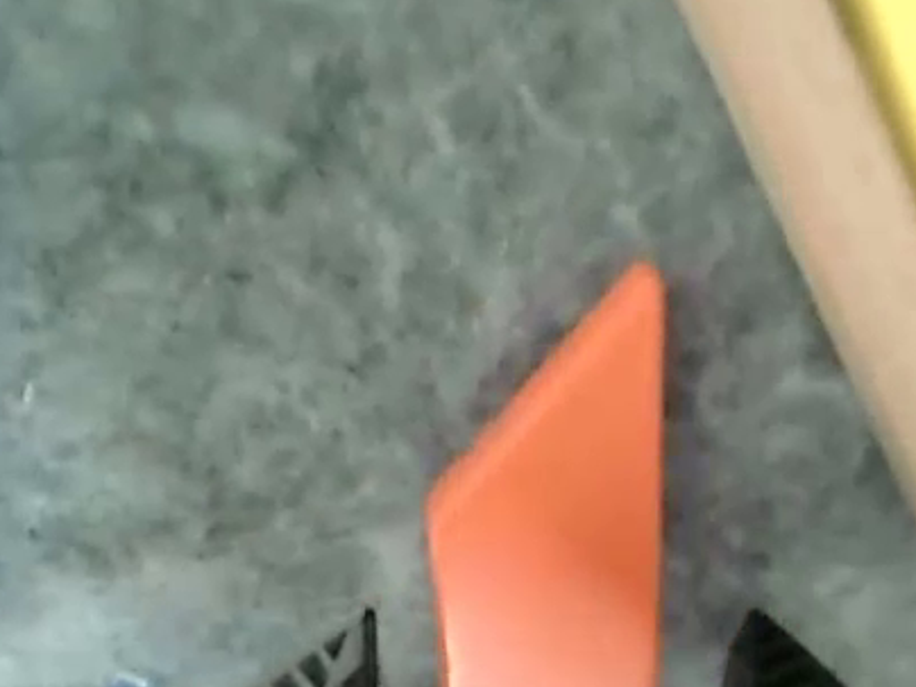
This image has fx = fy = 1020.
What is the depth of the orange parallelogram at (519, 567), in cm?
11.7
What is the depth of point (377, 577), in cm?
12.3
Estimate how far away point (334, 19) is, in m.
0.10
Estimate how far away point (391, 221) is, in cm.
10.7
